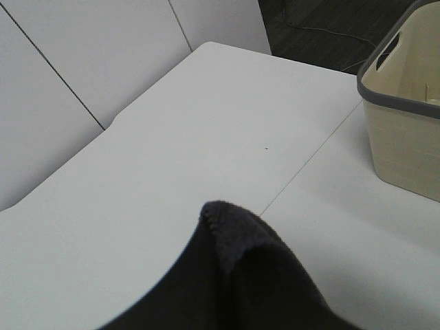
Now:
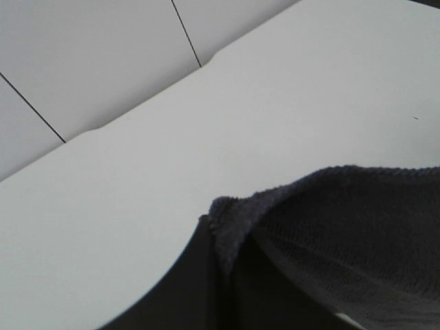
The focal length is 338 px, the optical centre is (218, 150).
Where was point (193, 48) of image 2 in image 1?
[93, 115]
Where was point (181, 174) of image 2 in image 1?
[94, 233]
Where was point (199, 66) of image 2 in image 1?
[103, 129]
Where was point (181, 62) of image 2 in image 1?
[85, 130]
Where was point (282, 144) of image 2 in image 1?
[175, 188]
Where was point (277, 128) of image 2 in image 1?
[170, 175]
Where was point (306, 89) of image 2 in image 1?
[190, 137]
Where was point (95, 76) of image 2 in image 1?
[1, 160]
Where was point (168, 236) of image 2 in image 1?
[88, 292]
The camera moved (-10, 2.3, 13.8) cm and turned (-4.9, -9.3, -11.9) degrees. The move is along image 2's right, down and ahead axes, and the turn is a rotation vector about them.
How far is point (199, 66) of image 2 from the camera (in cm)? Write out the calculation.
Match in image 1: (103, 129)
Lens distortion: small
With the camera's turn undone = (103, 129) rotated by (4.9, 9.3, 11.9) degrees = (170, 84)
Shift in x = 170 − 199 = -29 px
Pixels from centre = 170 − 218 = -48 px
Depth = (focal length × move right − pixels from centre × move ahead) ÷ shift = (338 × (-10) − (-48) × 13.8) ÷ (-29) = (-3380 − (-662.4)) ÷ (-29) = -2717.6 ÷ (-29) = 93.7 cm
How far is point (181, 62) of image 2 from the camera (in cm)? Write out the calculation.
Match in image 1: (85, 130)
Lens distortion: small
With the camera's turn undone = (85, 130) rotated by (4.9, 9.3, 11.9) degrees = (153, 82)
Shift in x = 153 − 181 = -28 px
Pixels from centre = 153 − 218 = -65 px
Depth = (focal length × move right − pixels from centre × move ahead) ÷ shift = (338 × (-10) − (-65) × 13.8) ÷ (-28) = (-3380 − (-897)) ÷ (-28) = -2483 ÷ (-28) = 88.7 cm
